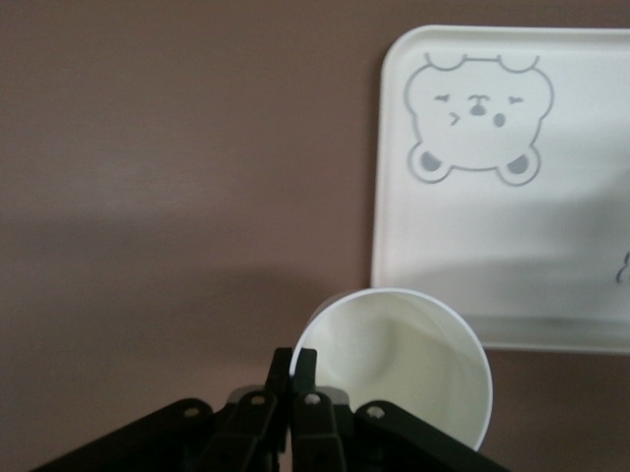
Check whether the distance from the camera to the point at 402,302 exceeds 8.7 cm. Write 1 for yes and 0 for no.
1

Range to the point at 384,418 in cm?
approx. 10.7 cm

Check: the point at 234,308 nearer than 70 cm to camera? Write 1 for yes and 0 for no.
1

